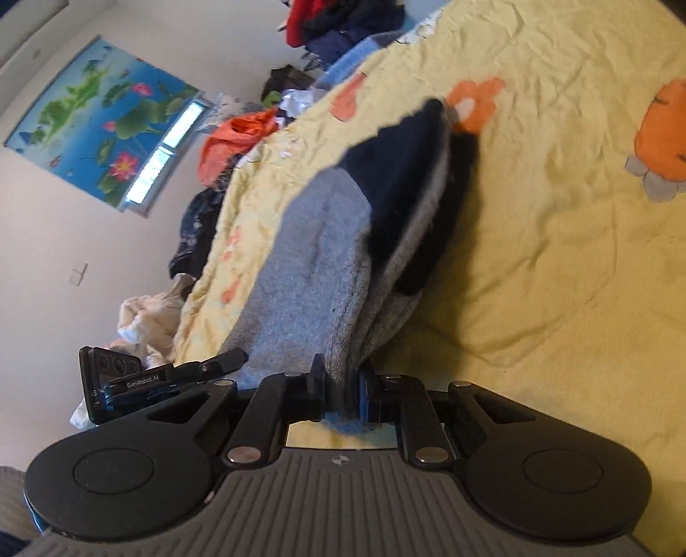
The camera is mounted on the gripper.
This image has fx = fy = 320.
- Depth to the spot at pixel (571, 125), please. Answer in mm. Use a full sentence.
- Along the camera's viewing axis, the spot at pixel (571, 125) is 142 millimetres out.
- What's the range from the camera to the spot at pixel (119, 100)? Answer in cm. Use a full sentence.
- In camera coordinates, the spot at pixel (119, 100) has a depth of 175.5 centimetres.
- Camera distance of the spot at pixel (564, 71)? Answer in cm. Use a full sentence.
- The depth of the spot at pixel (564, 71) is 15.4 centimetres.
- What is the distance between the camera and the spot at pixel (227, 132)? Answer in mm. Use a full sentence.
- The distance between the lens and the spot at pixel (227, 132) is 976 millimetres.
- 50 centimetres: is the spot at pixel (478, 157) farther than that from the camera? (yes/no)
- no
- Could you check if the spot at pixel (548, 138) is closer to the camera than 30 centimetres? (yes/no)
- yes
